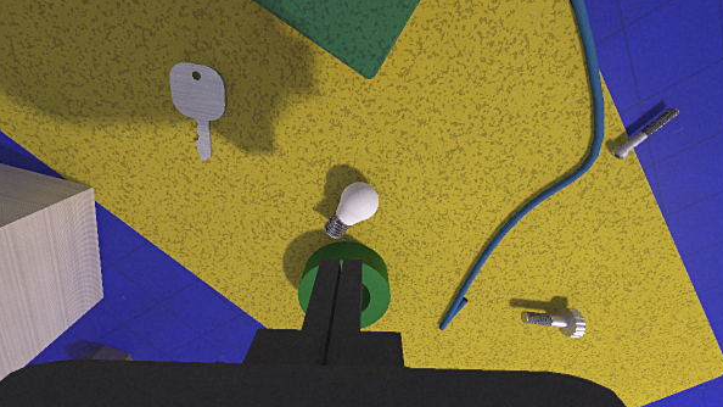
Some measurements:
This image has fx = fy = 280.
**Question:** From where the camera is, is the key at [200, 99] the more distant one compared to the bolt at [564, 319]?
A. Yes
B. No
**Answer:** B. No

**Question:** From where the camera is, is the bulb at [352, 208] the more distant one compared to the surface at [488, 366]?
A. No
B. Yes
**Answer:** A. No

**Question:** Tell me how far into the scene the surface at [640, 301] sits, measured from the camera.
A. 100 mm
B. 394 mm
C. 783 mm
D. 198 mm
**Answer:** D. 198 mm

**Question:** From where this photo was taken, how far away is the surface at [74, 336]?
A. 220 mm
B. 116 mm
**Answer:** A. 220 mm

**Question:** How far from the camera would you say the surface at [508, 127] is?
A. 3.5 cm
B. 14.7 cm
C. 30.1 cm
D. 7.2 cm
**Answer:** B. 14.7 cm

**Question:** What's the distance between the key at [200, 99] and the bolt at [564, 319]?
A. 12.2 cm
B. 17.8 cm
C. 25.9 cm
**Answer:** C. 25.9 cm

